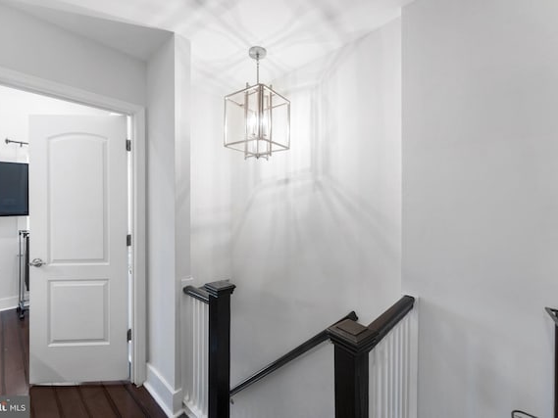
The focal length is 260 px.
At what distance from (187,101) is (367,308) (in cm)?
198

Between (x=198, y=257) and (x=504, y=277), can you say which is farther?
(x=198, y=257)

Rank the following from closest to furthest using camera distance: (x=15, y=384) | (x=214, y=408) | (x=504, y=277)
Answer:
(x=504, y=277) < (x=214, y=408) < (x=15, y=384)

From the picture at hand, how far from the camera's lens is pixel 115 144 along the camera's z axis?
2.16m

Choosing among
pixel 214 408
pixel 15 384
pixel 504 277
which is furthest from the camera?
pixel 15 384

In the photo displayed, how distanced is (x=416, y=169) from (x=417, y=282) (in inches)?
26.2

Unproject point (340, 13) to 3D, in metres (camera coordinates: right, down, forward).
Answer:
(0.39, -1.24, 1.66)

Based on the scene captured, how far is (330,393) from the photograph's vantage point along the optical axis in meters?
2.05

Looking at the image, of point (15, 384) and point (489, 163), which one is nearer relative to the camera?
point (489, 163)

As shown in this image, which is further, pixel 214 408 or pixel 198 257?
pixel 198 257

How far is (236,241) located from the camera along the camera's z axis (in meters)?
2.75

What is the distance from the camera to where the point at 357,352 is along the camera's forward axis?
2.94ft

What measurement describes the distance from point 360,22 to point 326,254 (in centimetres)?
166

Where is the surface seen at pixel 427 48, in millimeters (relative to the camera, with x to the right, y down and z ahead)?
(857, -933, 1526)

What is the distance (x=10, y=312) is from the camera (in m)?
3.32

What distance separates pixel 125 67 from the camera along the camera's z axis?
2072 mm

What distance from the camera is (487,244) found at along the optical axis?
1.32 m

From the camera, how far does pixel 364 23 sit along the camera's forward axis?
5.78 ft

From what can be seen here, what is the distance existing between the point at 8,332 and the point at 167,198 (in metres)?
2.76

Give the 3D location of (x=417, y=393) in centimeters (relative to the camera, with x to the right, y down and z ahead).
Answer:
(79, 106, 150)

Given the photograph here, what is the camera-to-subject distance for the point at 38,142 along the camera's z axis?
208 centimetres

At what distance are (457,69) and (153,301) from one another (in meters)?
2.56

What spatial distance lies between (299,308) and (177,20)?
235 centimetres
